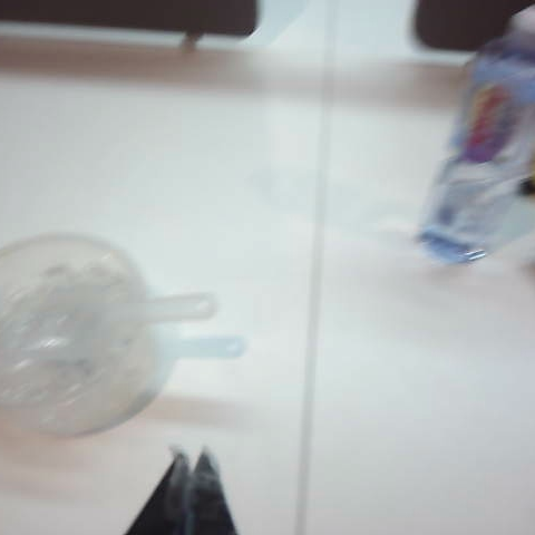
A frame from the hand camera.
[request] I want to touch the blue bottle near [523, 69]. How should I move, in my own frame? Use a full sentence.
[reply] I can touch the blue bottle with my fingertips by moving 0.189 meters right, 0.017 meters up and 0.297 meters forward.
